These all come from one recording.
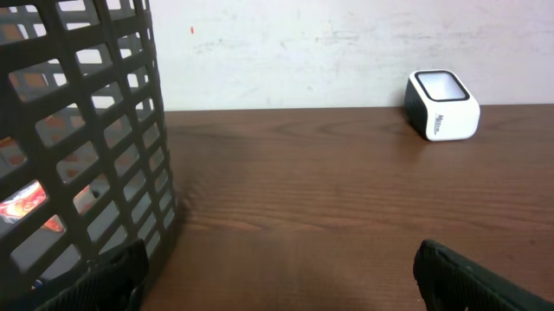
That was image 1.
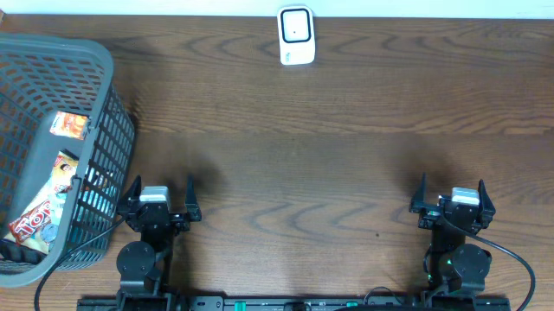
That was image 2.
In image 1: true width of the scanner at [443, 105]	0.124 m
